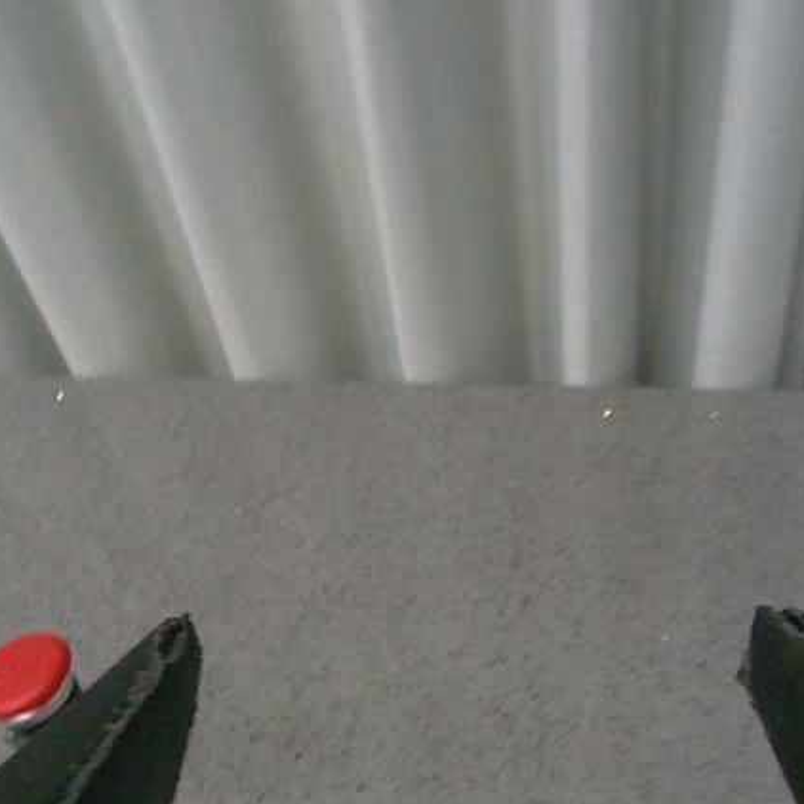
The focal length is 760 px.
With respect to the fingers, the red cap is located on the left.
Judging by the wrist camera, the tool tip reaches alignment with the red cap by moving down.
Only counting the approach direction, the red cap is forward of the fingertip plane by 14.0 cm.
